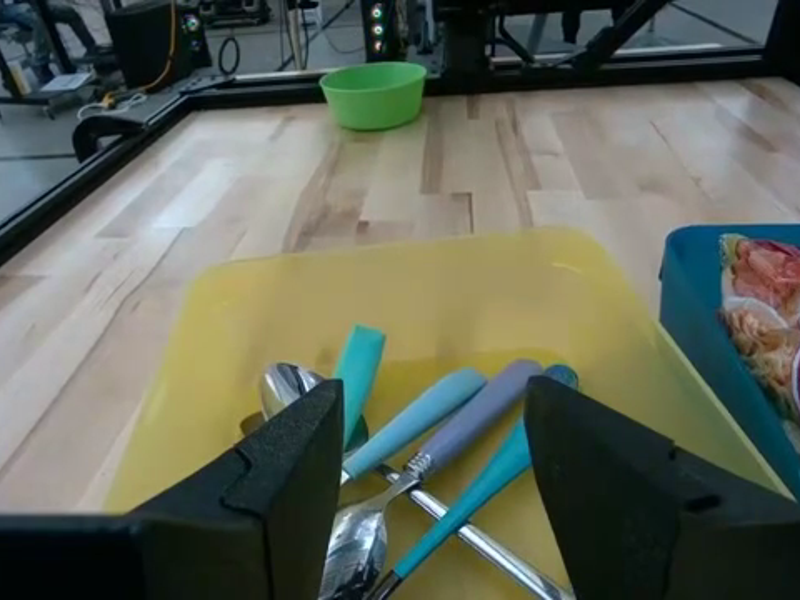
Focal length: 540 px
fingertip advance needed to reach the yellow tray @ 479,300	5.9 inches.
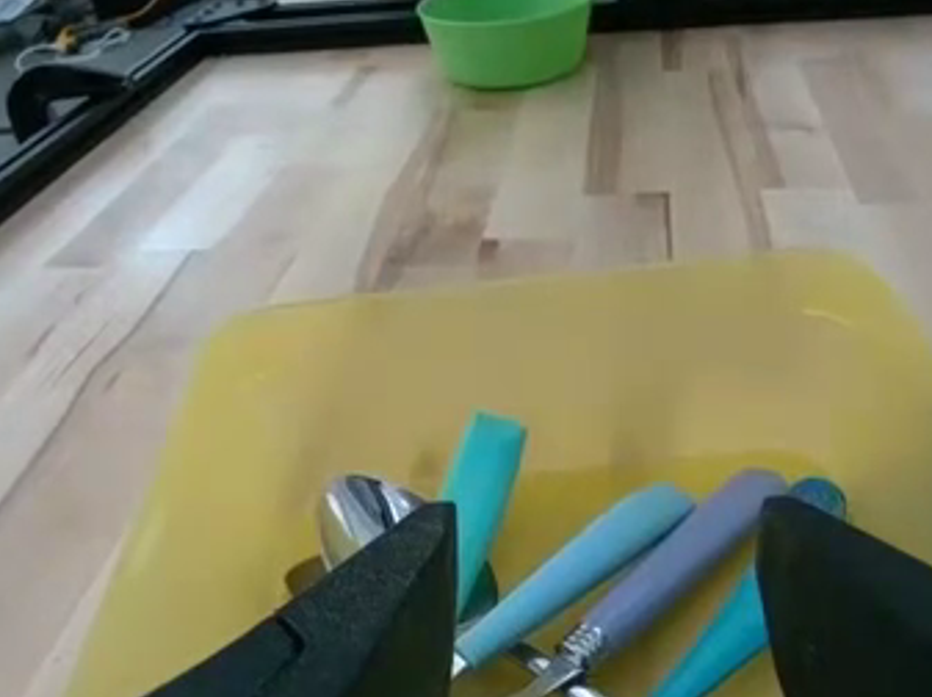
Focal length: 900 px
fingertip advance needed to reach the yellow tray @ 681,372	5.9 inches.
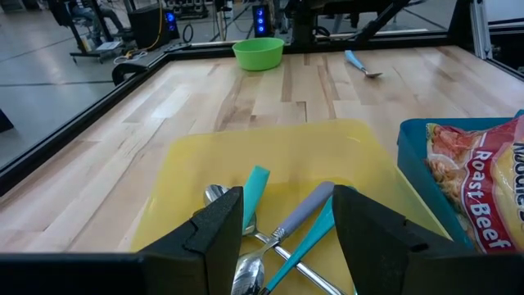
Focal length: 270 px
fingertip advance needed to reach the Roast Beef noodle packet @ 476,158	2.7 inches.
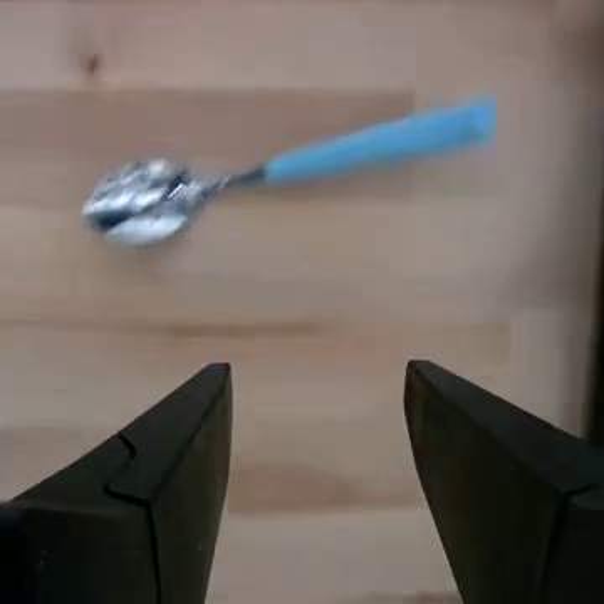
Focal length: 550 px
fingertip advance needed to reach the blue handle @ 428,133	5.6 inches.
